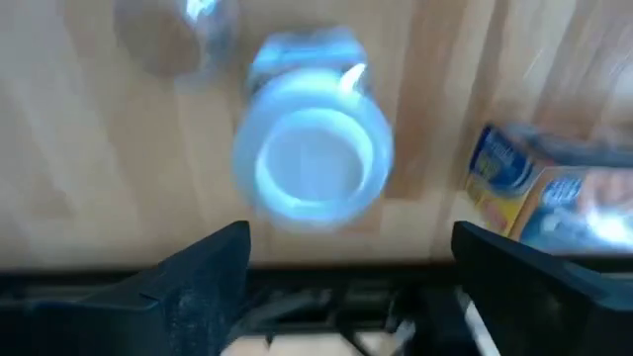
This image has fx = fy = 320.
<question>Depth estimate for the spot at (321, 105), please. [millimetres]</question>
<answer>~82 millimetres</answer>
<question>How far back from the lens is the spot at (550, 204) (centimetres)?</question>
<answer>~16.3 centimetres</answer>
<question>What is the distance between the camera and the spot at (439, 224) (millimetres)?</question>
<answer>~245 millimetres</answer>
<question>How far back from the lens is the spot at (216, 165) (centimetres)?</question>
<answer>~20.9 centimetres</answer>
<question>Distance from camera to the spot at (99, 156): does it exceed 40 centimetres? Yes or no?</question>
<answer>no</answer>
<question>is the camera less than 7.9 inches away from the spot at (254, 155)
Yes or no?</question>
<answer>yes</answer>
